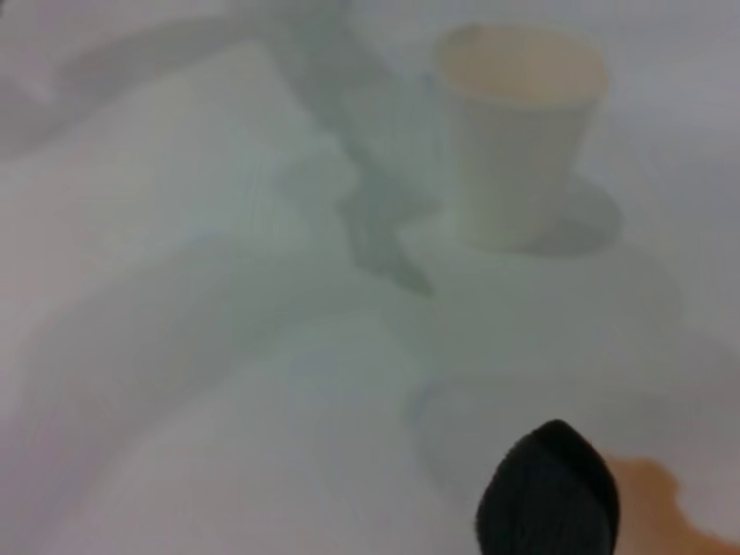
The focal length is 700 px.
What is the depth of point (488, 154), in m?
0.297
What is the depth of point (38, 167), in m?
0.377
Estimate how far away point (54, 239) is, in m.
0.338
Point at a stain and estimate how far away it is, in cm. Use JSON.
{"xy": [653, 498], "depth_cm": 24.7}
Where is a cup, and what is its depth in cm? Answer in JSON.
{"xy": [520, 132], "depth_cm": 28.6}
